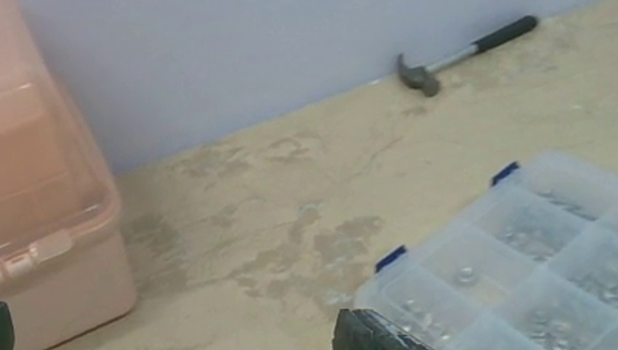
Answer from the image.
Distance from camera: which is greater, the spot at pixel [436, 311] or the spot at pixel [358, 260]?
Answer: the spot at pixel [358, 260]
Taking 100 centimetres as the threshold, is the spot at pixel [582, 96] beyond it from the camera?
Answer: no
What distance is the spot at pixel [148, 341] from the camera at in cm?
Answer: 46.2 centimetres from the camera.
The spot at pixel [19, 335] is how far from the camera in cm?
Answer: 42.8 centimetres or so.
